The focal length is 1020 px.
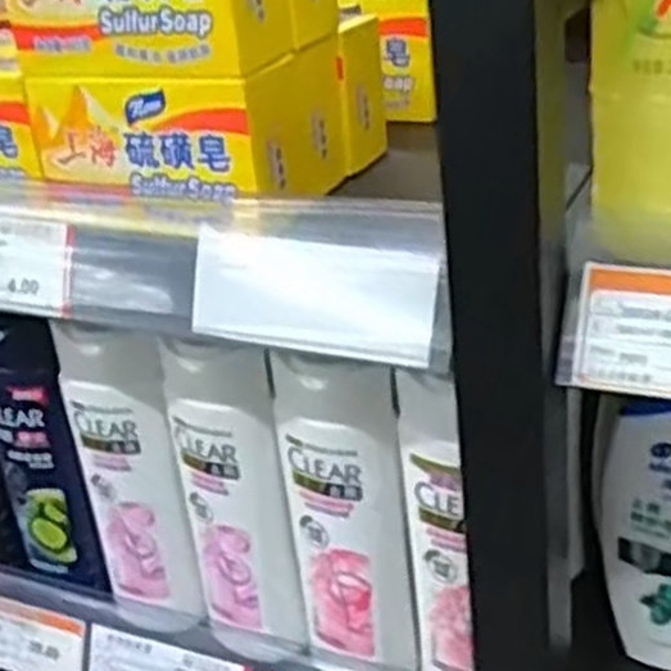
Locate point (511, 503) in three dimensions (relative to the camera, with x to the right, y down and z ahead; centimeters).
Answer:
(6.1, 5.8, 35.6)

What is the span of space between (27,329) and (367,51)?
20.2cm

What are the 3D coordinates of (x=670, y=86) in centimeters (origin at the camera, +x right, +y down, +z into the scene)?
(9.8, -7.3, 30.0)

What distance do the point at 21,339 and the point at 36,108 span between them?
0.125 metres

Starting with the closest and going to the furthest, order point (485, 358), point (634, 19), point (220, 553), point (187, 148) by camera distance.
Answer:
point (634, 19) → point (485, 358) → point (187, 148) → point (220, 553)

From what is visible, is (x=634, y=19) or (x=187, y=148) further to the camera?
(x=187, y=148)

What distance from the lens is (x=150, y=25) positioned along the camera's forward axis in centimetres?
35.8

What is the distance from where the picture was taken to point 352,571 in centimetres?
45.0

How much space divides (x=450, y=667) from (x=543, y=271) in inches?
8.68

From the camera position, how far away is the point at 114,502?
497 mm

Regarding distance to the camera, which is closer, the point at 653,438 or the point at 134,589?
the point at 653,438

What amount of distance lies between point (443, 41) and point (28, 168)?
0.683ft

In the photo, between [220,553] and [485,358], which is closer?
[485,358]

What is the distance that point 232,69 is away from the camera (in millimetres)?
349

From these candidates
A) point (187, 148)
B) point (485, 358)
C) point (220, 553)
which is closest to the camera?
point (485, 358)

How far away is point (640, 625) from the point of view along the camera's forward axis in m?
0.467

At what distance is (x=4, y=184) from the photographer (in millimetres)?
427

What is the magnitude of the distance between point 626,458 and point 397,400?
10.3cm

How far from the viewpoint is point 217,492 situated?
46.0cm

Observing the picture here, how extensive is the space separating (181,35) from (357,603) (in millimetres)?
255

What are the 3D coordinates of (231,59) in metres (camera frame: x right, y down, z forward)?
(-0.036, -0.095, 0.347)

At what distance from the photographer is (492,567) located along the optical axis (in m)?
0.369

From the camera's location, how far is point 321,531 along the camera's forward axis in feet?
1.476
